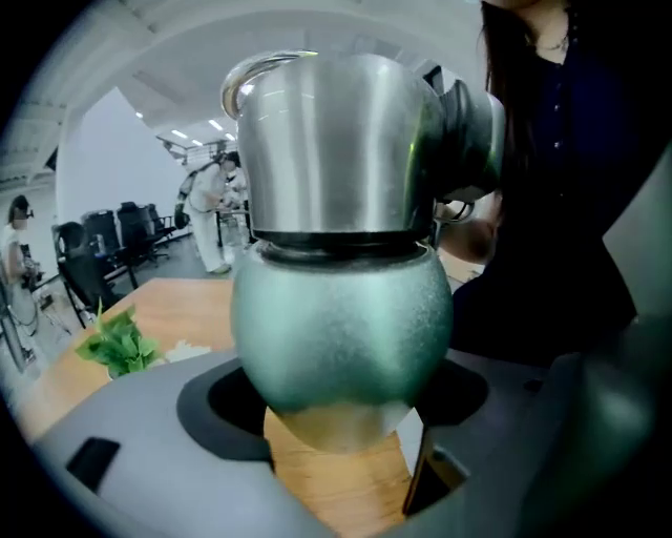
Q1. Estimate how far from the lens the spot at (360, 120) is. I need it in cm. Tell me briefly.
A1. The z-distance from the camera to the spot at (360, 120) is 3.2cm.

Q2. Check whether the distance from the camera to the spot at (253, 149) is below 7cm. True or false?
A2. true

